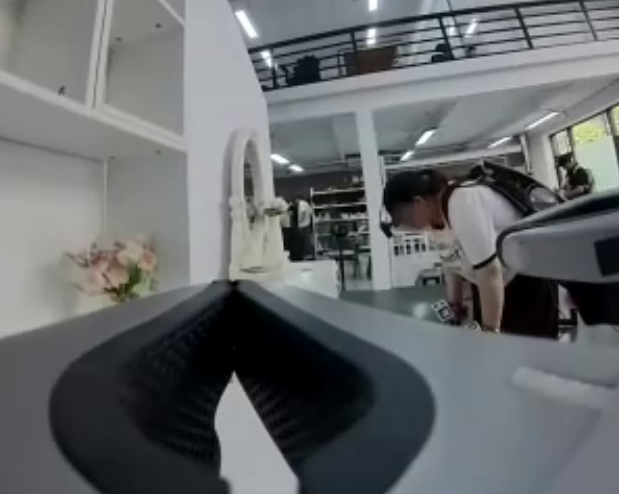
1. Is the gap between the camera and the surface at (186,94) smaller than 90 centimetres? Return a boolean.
True
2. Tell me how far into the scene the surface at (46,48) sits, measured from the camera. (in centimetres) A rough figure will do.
32 centimetres.
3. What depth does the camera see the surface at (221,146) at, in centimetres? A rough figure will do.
139 centimetres.
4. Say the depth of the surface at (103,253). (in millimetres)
493 millimetres.
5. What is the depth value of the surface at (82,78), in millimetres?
315 millimetres.
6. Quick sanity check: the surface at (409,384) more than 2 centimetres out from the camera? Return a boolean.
True
